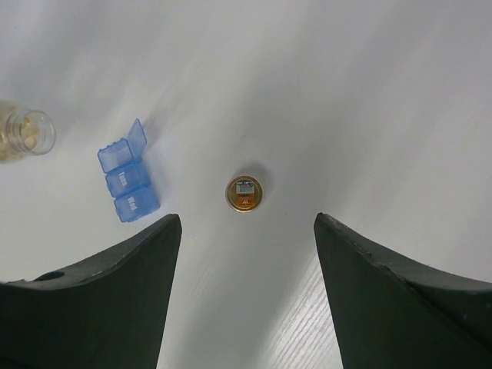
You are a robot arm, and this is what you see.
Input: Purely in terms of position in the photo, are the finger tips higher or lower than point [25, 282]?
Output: Higher.
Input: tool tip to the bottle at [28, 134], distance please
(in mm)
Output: 231 millimetres.
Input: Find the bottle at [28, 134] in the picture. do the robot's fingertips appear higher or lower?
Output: Lower.
